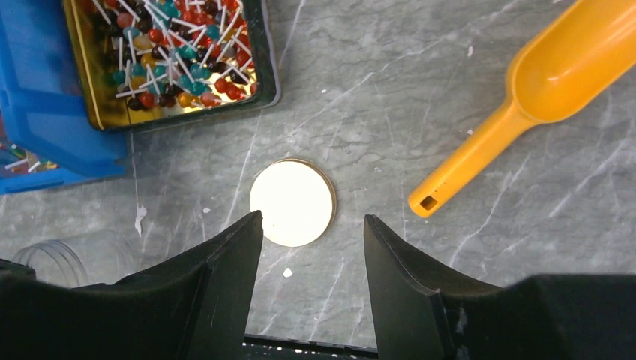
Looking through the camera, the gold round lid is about 30.8 cm away.
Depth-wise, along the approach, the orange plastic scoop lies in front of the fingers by 13.6 cm.
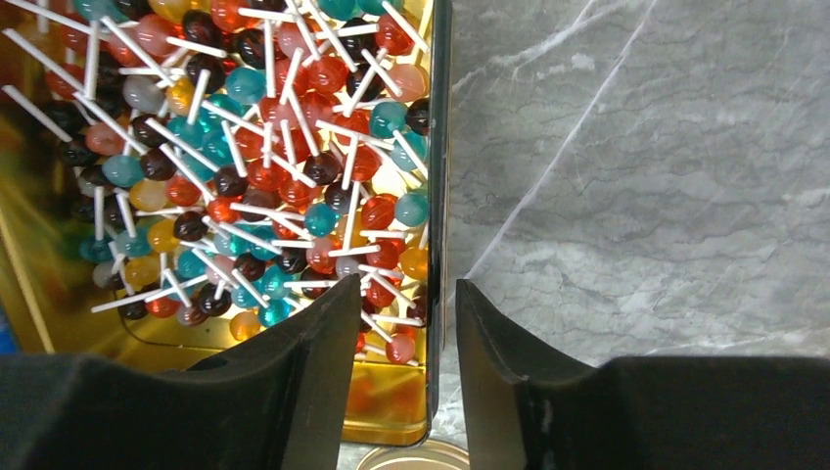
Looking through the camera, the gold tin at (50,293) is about 18.3 cm away.
